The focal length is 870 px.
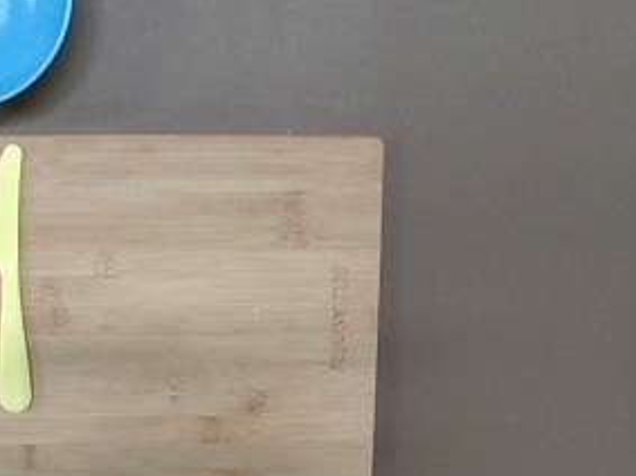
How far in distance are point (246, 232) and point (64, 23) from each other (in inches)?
6.64

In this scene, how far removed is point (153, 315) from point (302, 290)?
0.320 feet

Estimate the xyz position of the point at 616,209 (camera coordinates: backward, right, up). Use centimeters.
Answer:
(-60.8, 19.6, 1.7)

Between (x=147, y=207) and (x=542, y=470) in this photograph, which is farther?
(x=542, y=470)

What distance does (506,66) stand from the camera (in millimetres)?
587

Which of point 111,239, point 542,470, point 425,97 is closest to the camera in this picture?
point 111,239

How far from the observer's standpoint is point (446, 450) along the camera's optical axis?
608 mm

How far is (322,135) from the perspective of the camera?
57.3 cm

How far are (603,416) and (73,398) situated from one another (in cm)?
36.3

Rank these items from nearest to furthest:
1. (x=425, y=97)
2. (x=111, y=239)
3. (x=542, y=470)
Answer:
(x=111, y=239) → (x=425, y=97) → (x=542, y=470)

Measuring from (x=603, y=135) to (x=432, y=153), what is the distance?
0.113 metres

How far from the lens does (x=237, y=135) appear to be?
564mm

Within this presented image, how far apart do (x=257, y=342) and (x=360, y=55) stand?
0.196 metres

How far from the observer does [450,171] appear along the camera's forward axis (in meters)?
0.589

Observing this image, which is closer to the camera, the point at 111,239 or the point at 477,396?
the point at 111,239

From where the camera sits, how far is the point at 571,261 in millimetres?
607

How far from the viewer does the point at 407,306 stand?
59.4 centimetres

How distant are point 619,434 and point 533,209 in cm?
17.0

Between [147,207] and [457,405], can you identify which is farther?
[457,405]

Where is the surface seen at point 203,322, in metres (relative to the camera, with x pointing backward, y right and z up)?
(-0.561, -0.075, -0.055)

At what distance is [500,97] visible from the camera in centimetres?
58.9

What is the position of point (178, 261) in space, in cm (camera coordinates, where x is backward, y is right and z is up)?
(-55.4, -9.0, -1.5)

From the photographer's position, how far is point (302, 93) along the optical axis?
1.867 ft
